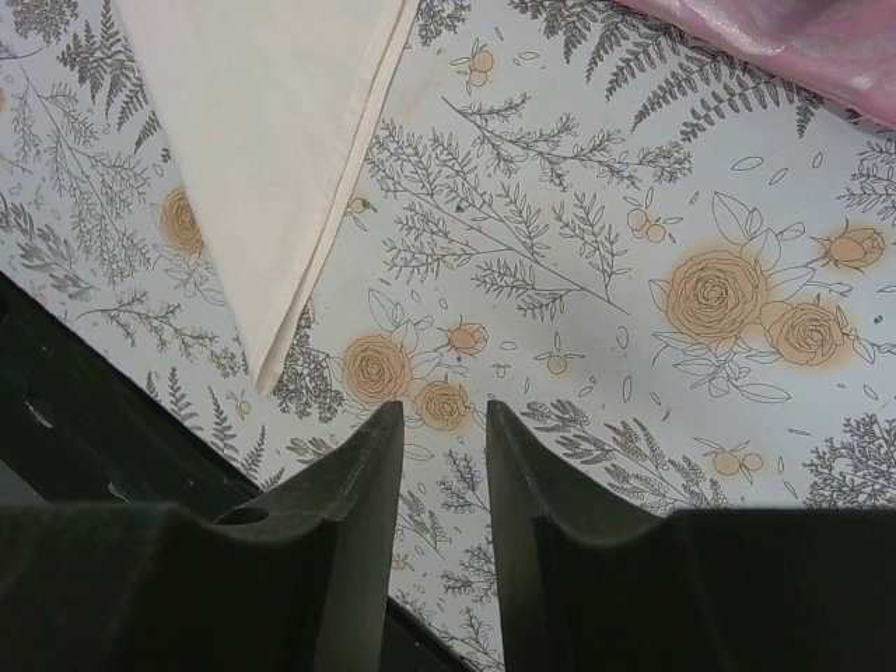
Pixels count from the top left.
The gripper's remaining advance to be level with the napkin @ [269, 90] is 21 centimeters.
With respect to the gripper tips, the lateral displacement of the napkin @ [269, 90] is 10 centimeters to the left.
